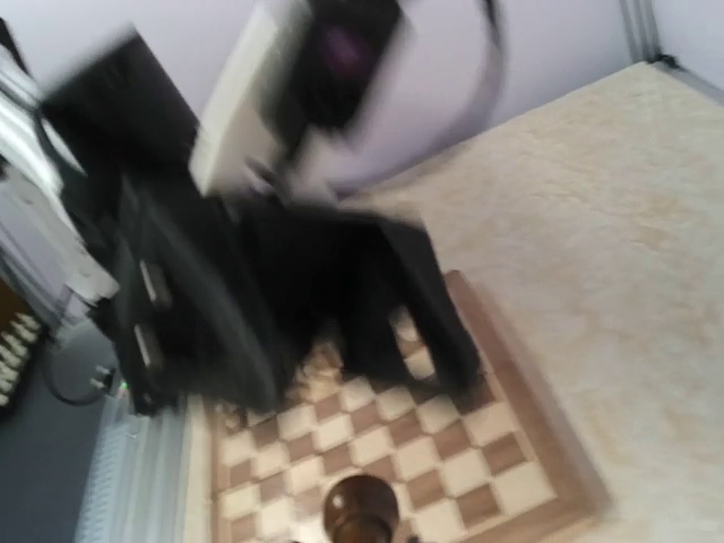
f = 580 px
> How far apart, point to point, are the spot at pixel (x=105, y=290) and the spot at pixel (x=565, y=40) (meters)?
0.704 meters.
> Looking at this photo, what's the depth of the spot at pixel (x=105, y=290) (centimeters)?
59.0 centimeters.
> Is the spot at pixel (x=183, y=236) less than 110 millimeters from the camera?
No.
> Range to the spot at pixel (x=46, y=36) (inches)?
26.7 inches.
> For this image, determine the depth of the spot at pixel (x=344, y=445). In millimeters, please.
464 millimeters.
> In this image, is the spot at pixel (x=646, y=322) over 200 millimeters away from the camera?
Yes.
